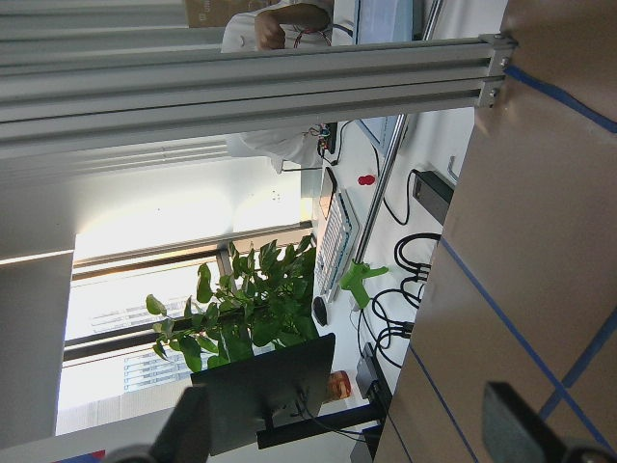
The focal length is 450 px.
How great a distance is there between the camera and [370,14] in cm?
79.8

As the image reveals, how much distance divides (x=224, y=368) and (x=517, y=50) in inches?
29.97

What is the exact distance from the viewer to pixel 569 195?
400mm

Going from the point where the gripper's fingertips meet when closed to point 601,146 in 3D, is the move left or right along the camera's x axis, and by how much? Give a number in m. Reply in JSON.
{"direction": "right", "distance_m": 0.223}

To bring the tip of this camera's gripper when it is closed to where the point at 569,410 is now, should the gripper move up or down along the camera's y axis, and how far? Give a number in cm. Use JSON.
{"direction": "down", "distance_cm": 12.0}

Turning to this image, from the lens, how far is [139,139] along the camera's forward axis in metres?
0.372

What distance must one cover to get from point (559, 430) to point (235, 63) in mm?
475

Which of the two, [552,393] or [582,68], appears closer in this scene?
[582,68]

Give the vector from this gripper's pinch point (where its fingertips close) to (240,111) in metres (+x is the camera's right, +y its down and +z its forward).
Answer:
(-0.071, -0.160, 0.221)

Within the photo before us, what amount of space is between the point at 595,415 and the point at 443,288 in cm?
25.1

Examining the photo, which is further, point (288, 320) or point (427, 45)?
point (288, 320)

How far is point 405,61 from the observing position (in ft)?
1.309

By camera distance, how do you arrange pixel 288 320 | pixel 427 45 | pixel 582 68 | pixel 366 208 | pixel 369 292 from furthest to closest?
1. pixel 288 320
2. pixel 369 292
3. pixel 366 208
4. pixel 427 45
5. pixel 582 68

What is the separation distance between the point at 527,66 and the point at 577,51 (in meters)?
0.053

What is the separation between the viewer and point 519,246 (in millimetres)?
473

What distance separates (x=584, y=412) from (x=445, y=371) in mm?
254

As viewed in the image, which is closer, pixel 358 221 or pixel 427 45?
pixel 427 45

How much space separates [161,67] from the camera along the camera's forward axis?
34.7cm

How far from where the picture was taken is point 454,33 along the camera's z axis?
0.636 metres

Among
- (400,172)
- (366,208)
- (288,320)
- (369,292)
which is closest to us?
(400,172)

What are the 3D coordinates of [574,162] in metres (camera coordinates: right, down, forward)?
(0.229, -0.060, 0.389)

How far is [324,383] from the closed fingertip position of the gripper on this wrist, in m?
0.998

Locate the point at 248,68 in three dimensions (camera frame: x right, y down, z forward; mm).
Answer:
(-50, -132, 363)

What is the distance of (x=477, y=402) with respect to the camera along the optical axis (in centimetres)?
59.8

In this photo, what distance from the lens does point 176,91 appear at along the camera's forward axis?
0.357 m

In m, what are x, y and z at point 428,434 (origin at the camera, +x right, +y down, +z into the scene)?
(0.200, 0.344, 0.760)

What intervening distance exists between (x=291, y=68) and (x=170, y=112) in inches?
4.16
